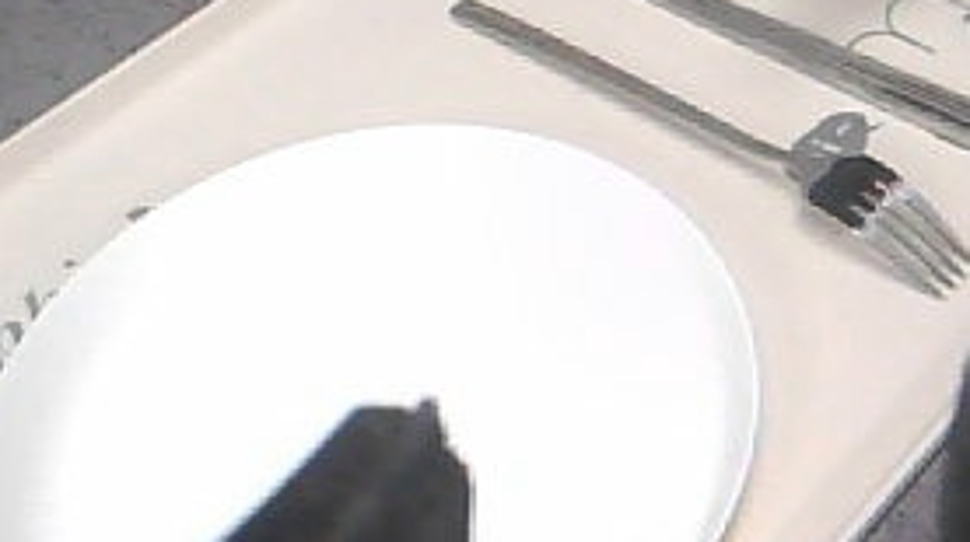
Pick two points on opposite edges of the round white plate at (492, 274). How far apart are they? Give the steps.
Physical span ~ 18.0 cm
Edge pixels: (22, 348), (738, 499)
Span in the image = sqrt((738 - 22)**2 + (499 - 348)**2) = 732 px
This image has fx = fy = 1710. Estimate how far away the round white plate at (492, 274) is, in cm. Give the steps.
Distance from the camera = focal length * physical span / span in the image = 1710 * 18.0 / 732 = 42.0 cm
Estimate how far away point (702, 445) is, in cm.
40.4
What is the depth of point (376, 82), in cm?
51.3
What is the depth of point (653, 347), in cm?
42.7
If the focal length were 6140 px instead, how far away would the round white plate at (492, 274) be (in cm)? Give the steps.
Distance from the camera = focal length * physical span / span in the image = 6140 * 18.0 / 732 = 151.0 cm
